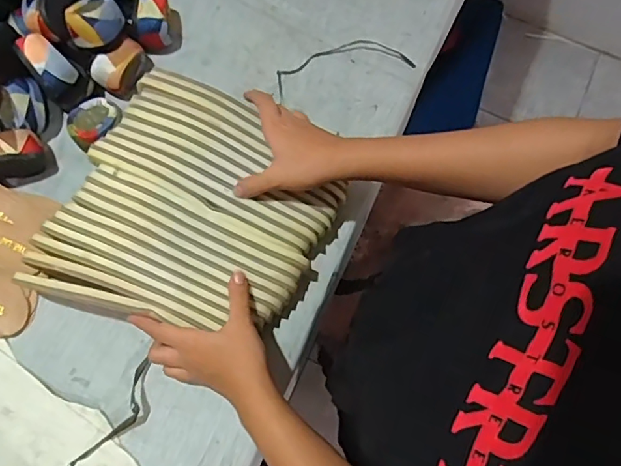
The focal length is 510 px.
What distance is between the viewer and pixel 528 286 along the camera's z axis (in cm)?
22.4

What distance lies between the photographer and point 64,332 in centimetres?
53.4

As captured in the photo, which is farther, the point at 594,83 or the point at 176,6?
the point at 594,83

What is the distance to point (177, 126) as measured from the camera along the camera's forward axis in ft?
1.630

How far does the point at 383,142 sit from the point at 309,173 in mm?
72

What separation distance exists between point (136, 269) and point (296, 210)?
0.534 feet

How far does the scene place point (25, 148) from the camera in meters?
0.537

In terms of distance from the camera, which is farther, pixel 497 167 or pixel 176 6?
pixel 176 6

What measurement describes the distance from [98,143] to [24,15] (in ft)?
0.537

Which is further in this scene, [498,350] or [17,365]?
[17,365]

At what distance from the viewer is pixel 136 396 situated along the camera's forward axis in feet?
1.679

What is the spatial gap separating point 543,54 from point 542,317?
1.423 meters

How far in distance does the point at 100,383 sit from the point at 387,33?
50.6 cm

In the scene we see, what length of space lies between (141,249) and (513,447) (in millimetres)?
379

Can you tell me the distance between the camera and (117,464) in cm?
50.6

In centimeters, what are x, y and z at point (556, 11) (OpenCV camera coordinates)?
(64.1, -57.7, 134.0)

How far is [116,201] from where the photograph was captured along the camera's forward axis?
48.7 cm

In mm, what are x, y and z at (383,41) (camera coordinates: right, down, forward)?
(86, -226, 605)

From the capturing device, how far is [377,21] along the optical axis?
2.041 feet

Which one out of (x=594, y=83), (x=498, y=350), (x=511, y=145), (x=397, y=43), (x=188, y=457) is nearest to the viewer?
(x=498, y=350)

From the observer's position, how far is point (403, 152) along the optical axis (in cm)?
44.1

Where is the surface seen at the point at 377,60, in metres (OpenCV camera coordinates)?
(0.079, -0.204, 0.606)

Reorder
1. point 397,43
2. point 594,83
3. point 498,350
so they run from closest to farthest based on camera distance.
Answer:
point 498,350 → point 397,43 → point 594,83
